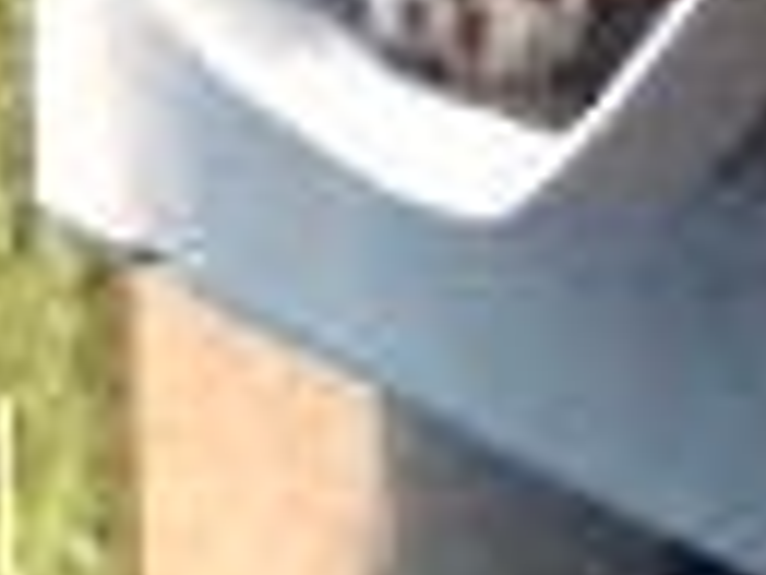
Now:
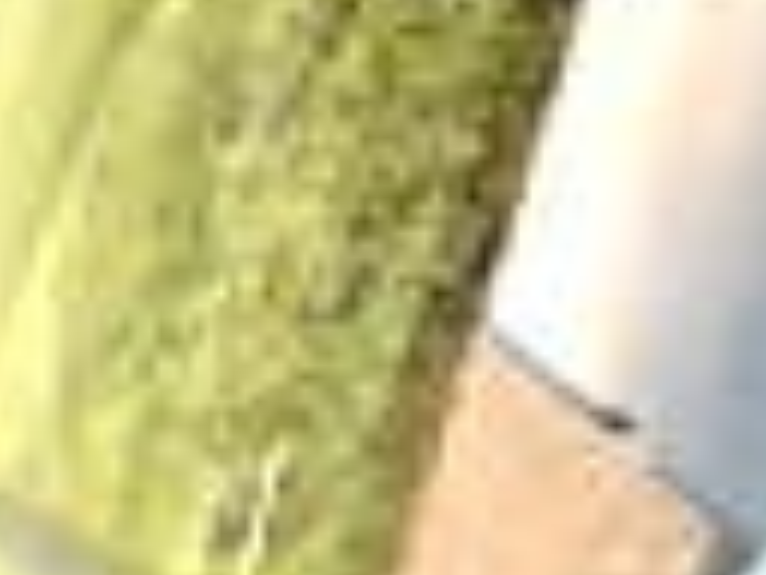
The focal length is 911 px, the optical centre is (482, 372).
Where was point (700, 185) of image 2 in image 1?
[136, 31]
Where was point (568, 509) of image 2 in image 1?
[252, 370]
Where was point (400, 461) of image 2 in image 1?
[106, 376]
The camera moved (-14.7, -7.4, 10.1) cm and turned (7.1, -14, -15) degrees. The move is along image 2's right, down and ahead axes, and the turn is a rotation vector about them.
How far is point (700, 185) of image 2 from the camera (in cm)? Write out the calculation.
Same point in image 1: (136, 31)
Lens distortion: too large to triangulate
Depth by eye ≈ 49.2 cm
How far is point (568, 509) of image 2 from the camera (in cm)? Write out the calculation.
Same point in image 1: (252, 370)
Lens distortion: small
With the camera's turn undone = (252, 370) rotated by (-7.1, 14, 15) degrees = (470, 452)
Disparity in x = 470 - 568 = -98 px
Pixels from centre = 470 - 482 = -12 px
Depth = (focal length × move right - pixels from centre × move ahead) / disparity = (911 × (-14.7) - (-12) × 10.1) / (-98) = (-13391.7 - (-121.2)) / (-98) = -13270.5 / (-98) = 135.4 cm
